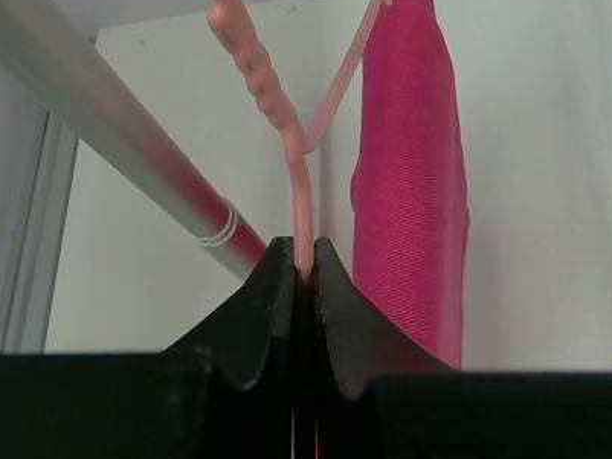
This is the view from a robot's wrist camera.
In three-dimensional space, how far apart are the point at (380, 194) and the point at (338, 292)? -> 13.4 cm.
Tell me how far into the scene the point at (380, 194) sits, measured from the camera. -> 23.6 cm.
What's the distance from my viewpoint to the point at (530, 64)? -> 52.1 cm.
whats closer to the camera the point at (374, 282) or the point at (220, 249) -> The point at (374, 282).
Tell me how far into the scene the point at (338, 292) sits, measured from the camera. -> 10.7 cm.
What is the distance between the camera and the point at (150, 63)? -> 62.3 cm.
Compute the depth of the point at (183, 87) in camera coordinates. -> 60.3 cm.
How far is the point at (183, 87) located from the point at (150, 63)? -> 5.6 cm.
